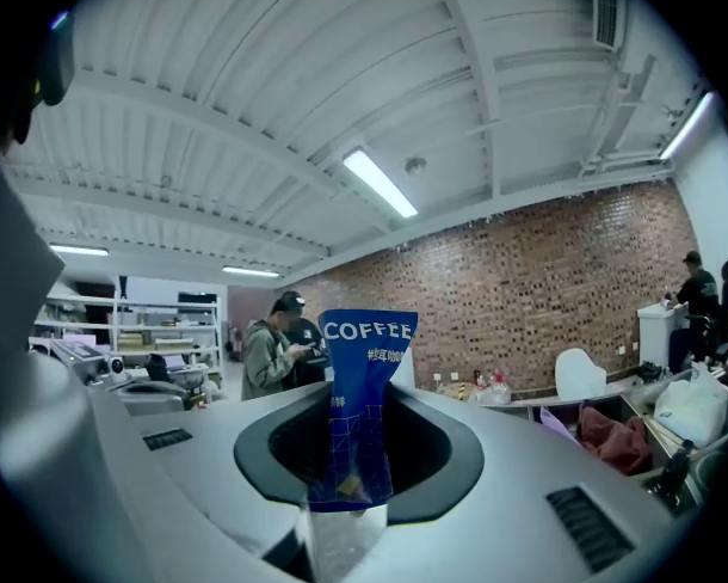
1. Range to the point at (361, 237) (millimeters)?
About 4036 millimeters.
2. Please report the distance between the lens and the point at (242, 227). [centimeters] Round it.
Around 286 centimeters.
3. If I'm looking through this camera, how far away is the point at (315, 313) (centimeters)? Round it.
It's 471 centimeters away.
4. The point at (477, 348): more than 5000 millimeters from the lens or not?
No
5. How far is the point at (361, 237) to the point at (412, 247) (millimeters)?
Close to 1283 millimeters.
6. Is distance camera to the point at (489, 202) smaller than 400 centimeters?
Yes
